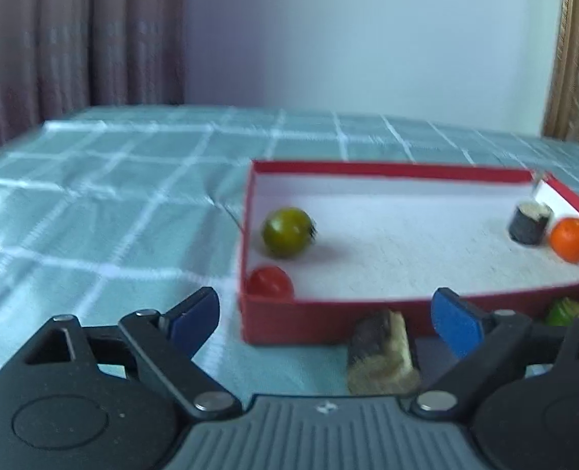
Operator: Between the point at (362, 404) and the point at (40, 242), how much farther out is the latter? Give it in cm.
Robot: Around 19.5 centimetres deeper.
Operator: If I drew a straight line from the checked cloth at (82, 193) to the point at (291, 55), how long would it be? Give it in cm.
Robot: 97.1 centimetres
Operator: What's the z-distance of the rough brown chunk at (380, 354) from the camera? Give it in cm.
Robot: That's 15.8 centimetres.
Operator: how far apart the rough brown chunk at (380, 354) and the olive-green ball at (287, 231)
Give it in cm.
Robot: It's about 11.2 centimetres.
